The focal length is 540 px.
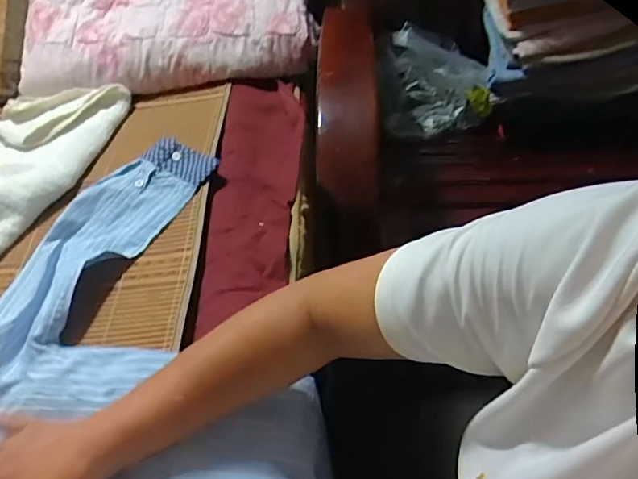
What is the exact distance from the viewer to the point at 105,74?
81.2 centimetres

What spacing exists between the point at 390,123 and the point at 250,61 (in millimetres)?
267

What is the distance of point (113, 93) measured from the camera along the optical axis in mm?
797

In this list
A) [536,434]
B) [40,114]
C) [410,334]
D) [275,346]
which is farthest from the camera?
[40,114]

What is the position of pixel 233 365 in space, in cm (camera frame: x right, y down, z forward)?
(-7.0, 10.3, 44.3)

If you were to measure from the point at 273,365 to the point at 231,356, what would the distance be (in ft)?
0.12

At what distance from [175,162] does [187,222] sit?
103 mm

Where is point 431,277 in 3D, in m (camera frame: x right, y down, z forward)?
(0.075, 0.026, 0.360)

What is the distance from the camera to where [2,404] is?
526 millimetres

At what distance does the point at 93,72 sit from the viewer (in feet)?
2.66

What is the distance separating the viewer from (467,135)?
950 millimetres

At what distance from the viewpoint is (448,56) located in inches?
38.16

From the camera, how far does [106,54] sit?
0.80 metres

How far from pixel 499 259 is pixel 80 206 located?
1.767 feet

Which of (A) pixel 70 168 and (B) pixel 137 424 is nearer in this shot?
(B) pixel 137 424

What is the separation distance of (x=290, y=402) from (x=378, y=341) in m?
0.15

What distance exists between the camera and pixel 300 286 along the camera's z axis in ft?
1.50

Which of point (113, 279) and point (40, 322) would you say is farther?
point (113, 279)

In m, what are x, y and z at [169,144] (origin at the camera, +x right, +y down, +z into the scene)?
(-0.197, -0.125, 0.714)

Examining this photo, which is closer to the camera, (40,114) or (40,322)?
(40,322)

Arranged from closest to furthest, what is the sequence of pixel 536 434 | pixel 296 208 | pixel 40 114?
1. pixel 536 434
2. pixel 296 208
3. pixel 40 114

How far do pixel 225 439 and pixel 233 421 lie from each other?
16 millimetres

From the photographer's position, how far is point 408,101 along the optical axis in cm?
96.2
